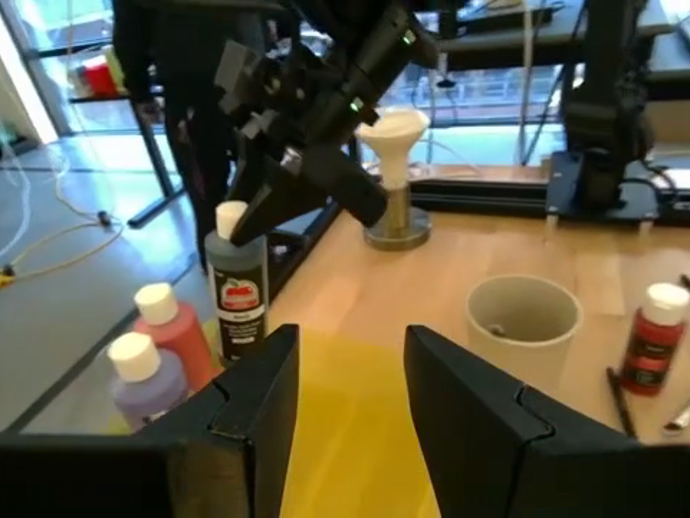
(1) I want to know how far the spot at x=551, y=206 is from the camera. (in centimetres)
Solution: around 65.2 centimetres
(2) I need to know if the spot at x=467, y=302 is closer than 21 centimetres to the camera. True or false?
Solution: false
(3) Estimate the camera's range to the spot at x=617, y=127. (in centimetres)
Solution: around 56.8 centimetres
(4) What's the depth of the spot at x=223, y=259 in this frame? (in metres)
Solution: around 0.357 metres
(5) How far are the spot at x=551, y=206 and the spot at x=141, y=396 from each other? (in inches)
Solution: around 22.4 inches
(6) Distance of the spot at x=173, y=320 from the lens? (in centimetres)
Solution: around 34.7 centimetres
